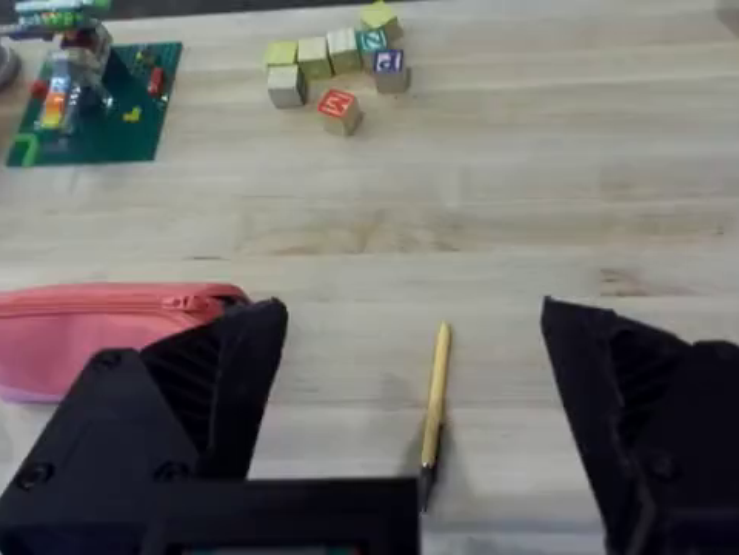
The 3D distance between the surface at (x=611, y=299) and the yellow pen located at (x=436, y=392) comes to 164 millimeters.
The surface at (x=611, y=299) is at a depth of 453 millimeters.
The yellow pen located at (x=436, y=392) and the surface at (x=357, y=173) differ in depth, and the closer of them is the yellow pen located at (x=436, y=392).
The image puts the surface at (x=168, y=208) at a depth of 563 millimeters.
